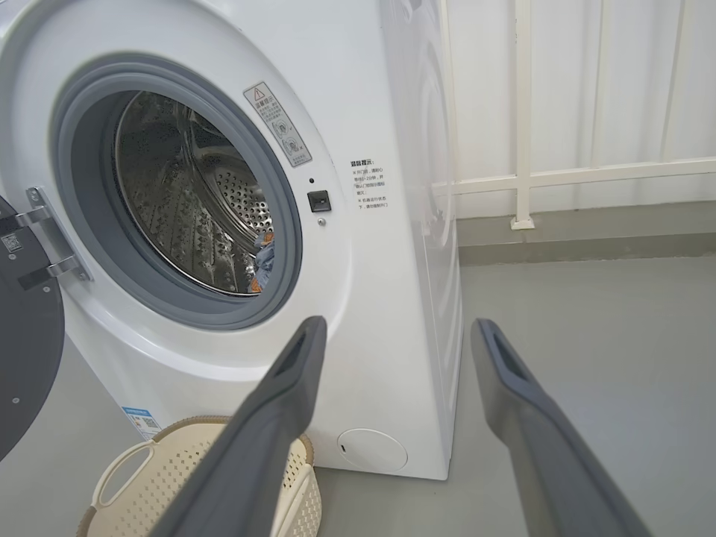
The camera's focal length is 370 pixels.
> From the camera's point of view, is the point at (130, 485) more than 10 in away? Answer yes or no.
Yes
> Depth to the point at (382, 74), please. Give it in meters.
Around 0.292 m
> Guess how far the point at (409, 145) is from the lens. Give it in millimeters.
Around 341 mm
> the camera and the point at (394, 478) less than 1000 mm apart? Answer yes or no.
Yes
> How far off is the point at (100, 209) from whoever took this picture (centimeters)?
Around 49.7 cm
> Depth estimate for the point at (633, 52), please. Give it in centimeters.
Around 86.2 cm
